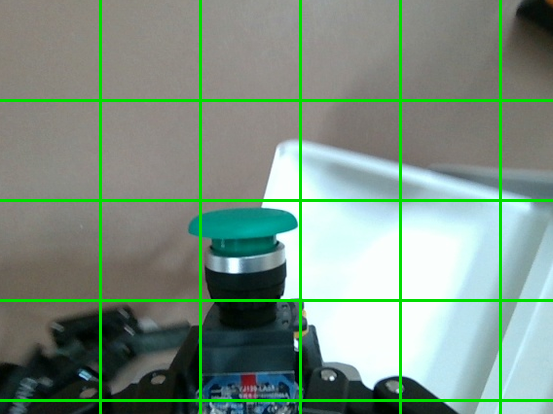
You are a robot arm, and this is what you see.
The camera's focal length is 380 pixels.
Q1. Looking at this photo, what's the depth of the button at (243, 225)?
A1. Around 5.0 inches.

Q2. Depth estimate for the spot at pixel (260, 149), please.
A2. Roughly 12.3 inches from the viewpoint.

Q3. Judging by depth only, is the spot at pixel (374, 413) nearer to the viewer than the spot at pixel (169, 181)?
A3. Yes

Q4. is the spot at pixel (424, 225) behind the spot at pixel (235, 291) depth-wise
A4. Yes

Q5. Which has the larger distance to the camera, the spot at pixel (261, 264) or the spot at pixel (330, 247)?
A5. The spot at pixel (330, 247) is further away.

